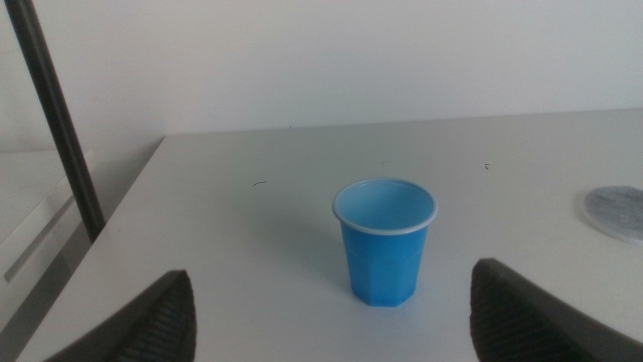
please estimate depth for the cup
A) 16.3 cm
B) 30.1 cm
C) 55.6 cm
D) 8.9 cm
B)
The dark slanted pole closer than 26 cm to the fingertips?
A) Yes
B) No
B)
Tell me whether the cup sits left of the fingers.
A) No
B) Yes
A)
